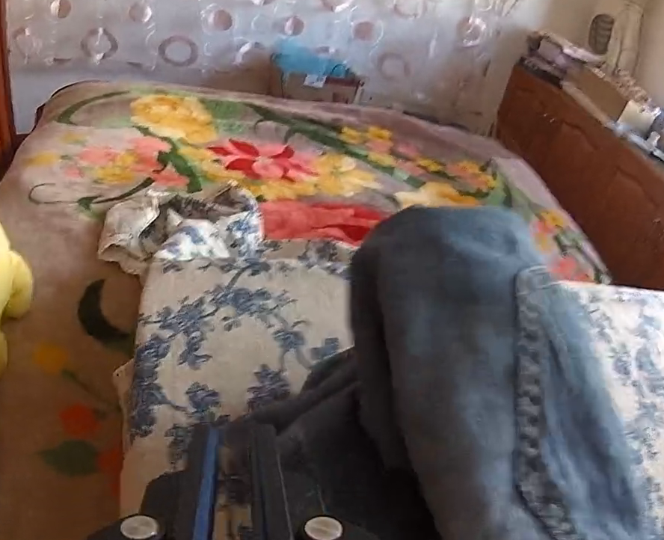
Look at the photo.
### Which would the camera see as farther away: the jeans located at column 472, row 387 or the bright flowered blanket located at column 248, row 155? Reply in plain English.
The bright flowered blanket is the more distant one.

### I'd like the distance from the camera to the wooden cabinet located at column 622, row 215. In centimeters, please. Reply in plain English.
It's 152.0 cm away.

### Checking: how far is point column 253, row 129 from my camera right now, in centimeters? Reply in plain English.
Roughly 109.6 cm.

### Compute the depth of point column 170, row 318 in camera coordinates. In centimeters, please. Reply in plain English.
Roughly 25.4 cm from the viewpoint.

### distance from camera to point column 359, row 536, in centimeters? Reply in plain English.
Estimated at 7.2 cm.

